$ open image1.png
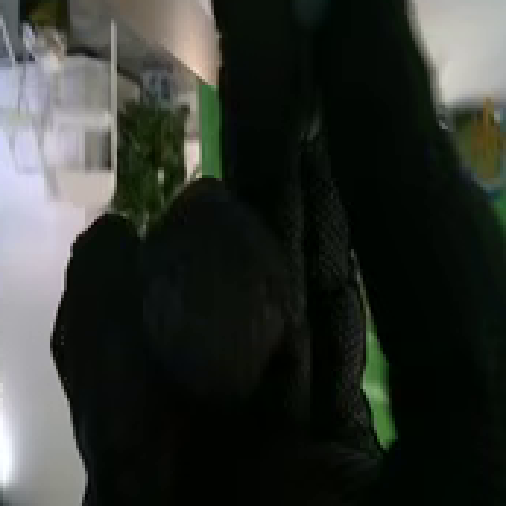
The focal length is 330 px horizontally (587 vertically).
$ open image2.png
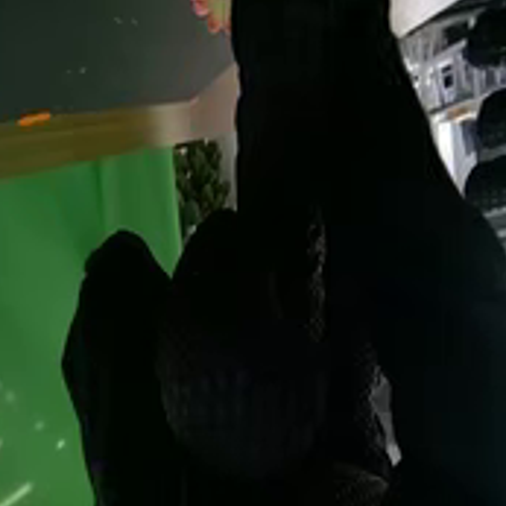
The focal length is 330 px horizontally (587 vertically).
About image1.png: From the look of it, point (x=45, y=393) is 272 cm from the camera.
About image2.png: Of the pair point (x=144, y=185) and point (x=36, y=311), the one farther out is point (x=144, y=185).
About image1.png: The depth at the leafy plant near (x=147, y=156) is 272 cm.
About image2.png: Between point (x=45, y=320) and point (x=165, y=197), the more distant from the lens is point (x=165, y=197).
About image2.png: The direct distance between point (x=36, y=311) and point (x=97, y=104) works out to 105 cm.
